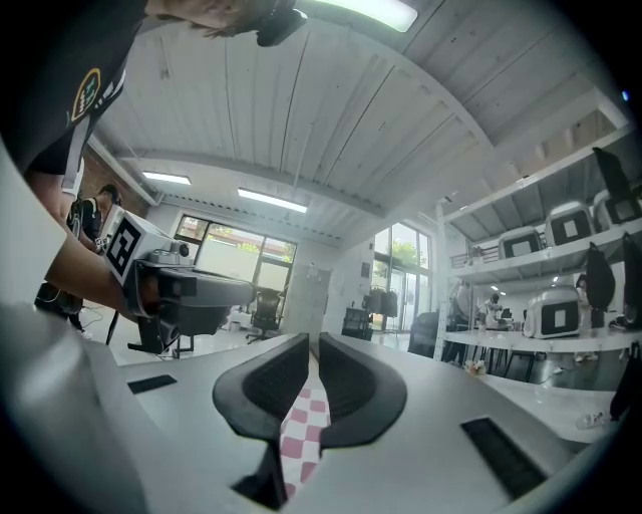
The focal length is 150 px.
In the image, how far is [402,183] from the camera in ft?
3.44

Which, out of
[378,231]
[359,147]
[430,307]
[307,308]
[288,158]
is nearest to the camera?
[359,147]

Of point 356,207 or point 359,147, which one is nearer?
point 359,147

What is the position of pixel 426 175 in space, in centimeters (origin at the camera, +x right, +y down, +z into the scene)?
(76.4, -58.4, 89.0)

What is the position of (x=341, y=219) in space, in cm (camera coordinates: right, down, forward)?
(24.8, -44.0, 178.6)

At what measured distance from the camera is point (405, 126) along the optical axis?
62.9 centimetres

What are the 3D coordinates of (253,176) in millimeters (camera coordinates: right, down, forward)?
(-569, -671, 1130)

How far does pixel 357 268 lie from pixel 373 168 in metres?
1.54

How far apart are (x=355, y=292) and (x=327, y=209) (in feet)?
4.12

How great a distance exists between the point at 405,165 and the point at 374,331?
217.0 cm

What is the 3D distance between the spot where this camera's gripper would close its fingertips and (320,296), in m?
1.99

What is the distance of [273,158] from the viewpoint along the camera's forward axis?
1.06m

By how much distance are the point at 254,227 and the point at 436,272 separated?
137.32 inches

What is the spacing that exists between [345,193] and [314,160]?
17.06 inches

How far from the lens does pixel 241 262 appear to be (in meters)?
2.05

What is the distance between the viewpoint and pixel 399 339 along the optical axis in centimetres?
199.2

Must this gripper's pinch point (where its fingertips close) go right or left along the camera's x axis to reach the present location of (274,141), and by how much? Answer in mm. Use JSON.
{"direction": "left", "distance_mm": 324}

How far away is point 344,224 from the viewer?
1.88 m

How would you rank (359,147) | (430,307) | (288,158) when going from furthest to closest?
(430,307) → (288,158) → (359,147)

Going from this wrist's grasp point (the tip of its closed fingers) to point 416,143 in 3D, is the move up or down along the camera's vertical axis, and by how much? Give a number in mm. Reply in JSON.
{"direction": "up", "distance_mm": 733}

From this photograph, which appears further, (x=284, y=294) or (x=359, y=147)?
(x=284, y=294)

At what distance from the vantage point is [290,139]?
34.62 inches

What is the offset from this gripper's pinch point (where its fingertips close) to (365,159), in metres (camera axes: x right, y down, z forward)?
(0.318, -0.727, 0.824)

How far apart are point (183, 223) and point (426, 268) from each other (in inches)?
176.37

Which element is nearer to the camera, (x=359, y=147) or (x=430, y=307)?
(x=359, y=147)

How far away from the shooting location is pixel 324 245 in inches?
88.68

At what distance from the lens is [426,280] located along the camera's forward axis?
2.65 meters
